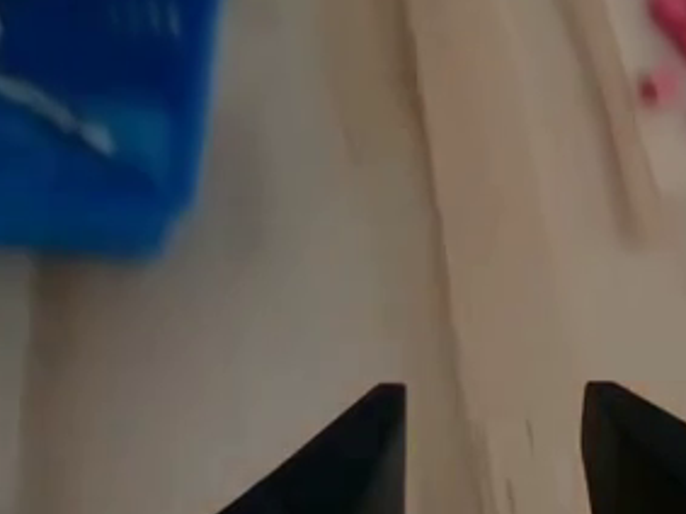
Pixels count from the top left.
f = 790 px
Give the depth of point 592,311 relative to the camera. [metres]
About 0.28 m
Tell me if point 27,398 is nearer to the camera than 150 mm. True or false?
False
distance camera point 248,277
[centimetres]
About 27 cm
